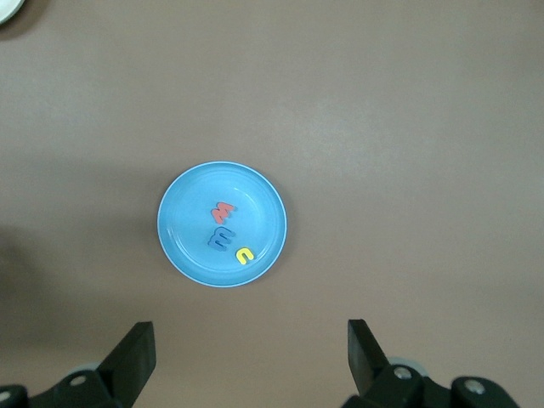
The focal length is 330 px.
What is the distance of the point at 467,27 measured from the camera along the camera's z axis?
496 millimetres

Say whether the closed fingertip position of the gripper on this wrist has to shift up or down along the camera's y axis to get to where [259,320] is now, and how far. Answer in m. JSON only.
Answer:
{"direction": "down", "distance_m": 0.135}

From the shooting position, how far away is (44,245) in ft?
1.730

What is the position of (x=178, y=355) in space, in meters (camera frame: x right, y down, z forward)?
(-0.163, 0.258, 0.560)

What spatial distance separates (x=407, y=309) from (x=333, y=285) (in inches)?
5.36

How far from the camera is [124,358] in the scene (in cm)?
11.8

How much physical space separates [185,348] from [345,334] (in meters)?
0.274

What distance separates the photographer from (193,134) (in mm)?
509

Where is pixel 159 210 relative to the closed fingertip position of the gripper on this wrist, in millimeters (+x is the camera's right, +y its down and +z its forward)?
(-163, -52, 334)

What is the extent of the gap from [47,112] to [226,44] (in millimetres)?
294

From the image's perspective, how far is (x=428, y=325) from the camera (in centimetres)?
56.2

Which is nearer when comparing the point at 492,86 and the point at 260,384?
the point at 492,86

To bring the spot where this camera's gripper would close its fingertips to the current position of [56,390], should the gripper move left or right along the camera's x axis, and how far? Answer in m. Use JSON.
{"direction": "left", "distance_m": 0.055}

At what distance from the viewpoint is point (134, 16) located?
0.484m

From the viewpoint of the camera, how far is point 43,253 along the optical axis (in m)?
0.529

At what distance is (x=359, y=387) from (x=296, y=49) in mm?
478

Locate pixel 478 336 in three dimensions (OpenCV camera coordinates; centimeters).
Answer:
(35.5, 22.8, 56.6)

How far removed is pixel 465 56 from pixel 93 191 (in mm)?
617

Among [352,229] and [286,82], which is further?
[352,229]

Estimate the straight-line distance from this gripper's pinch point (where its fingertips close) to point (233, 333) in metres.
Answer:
0.427

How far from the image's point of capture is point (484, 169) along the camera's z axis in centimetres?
52.6

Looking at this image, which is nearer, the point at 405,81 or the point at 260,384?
the point at 405,81

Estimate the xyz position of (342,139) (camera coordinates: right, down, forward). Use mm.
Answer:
(107, -103, 516)

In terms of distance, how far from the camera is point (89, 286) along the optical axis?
53.9 cm

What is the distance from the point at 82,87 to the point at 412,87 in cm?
50.6
